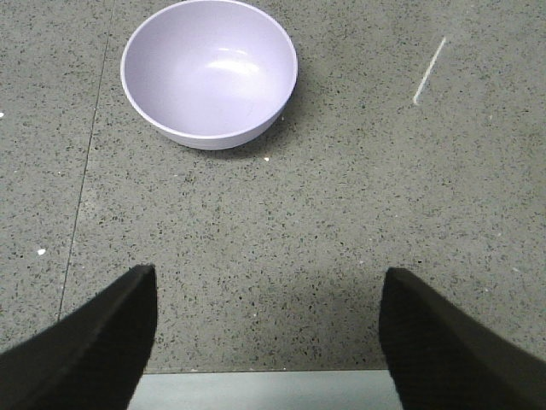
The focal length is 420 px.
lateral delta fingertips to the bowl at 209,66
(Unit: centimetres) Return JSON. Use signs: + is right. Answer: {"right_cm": -5.2}
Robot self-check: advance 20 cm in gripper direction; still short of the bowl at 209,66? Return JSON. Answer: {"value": true}
